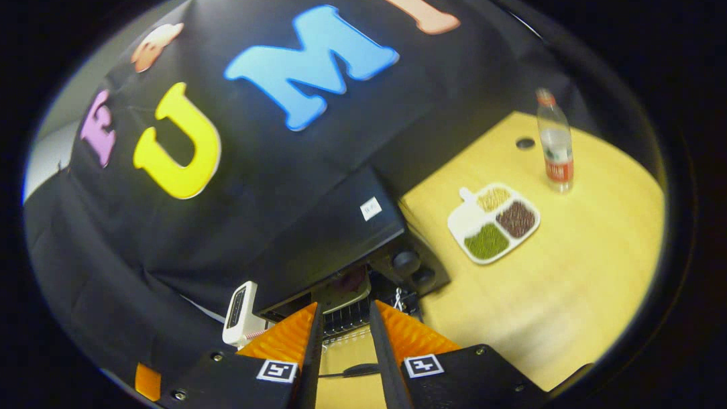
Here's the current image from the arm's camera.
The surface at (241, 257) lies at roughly 58 cm from the camera.
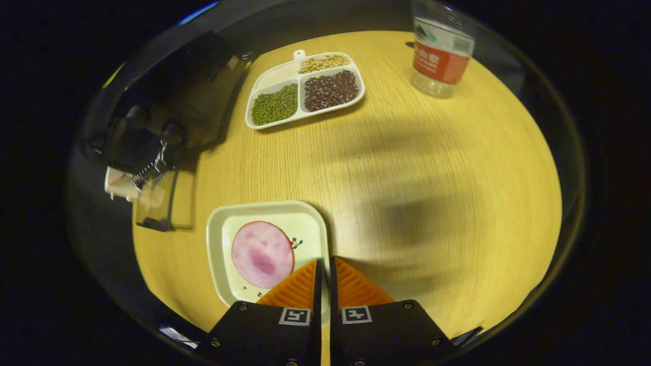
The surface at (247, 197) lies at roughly 18 cm from the camera.
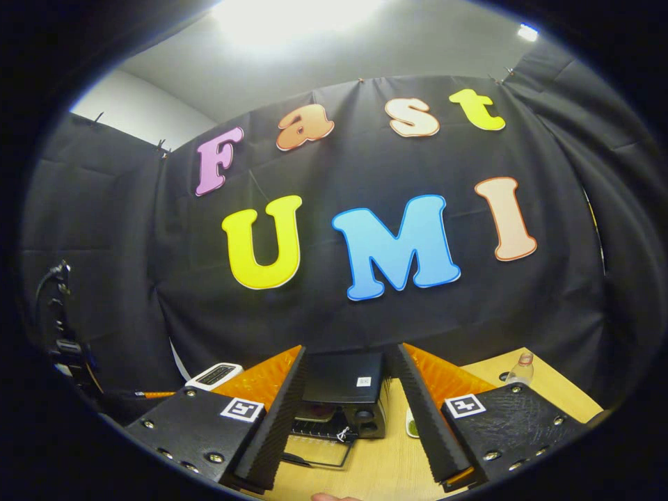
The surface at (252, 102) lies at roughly 142 cm from the camera.
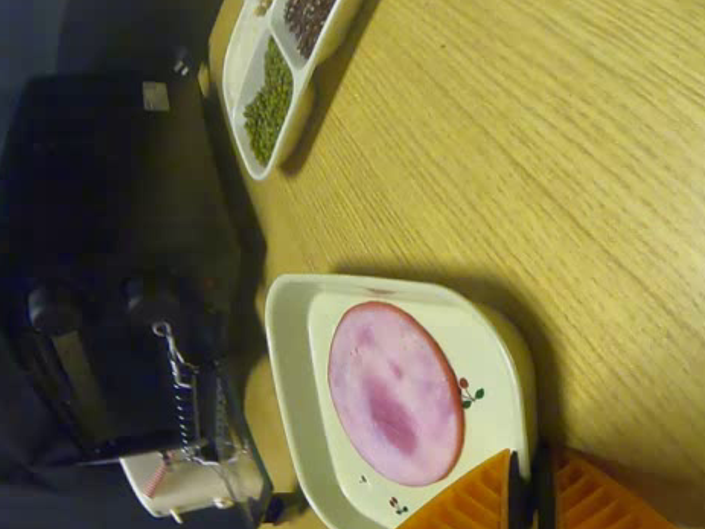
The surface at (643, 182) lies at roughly 9 cm from the camera.
